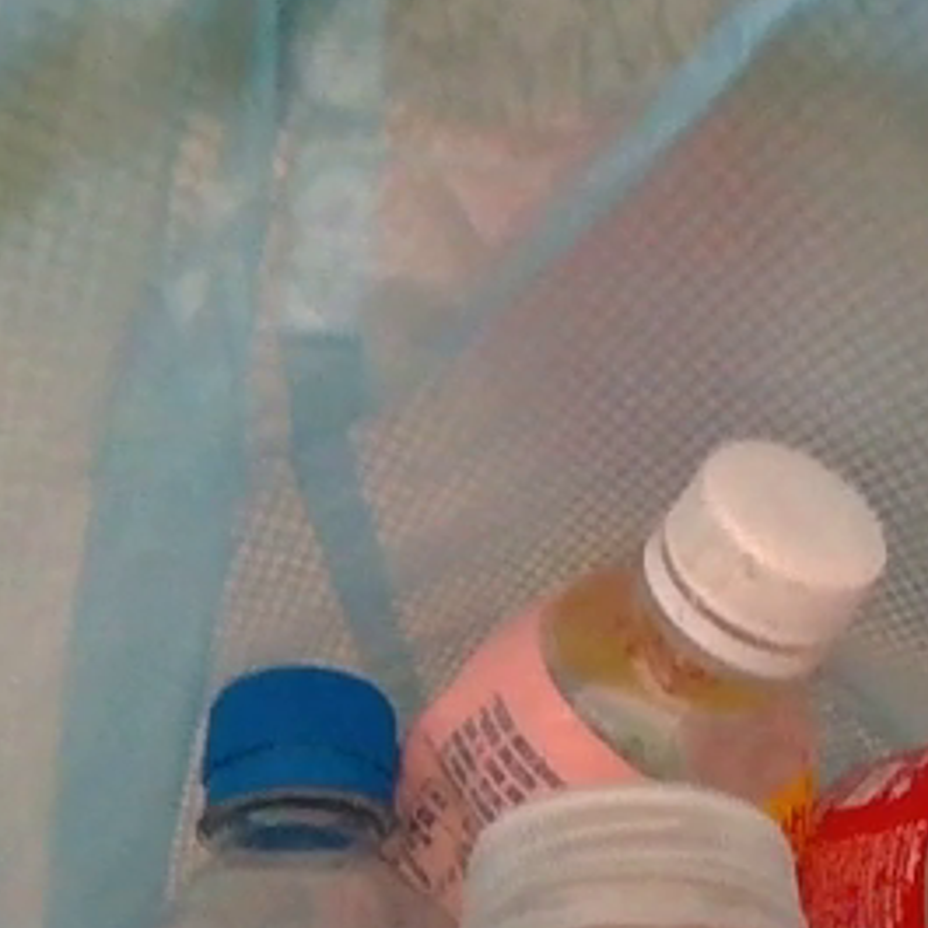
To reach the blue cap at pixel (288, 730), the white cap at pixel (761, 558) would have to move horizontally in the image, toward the left.
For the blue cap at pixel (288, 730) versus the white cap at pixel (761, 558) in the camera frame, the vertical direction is down.
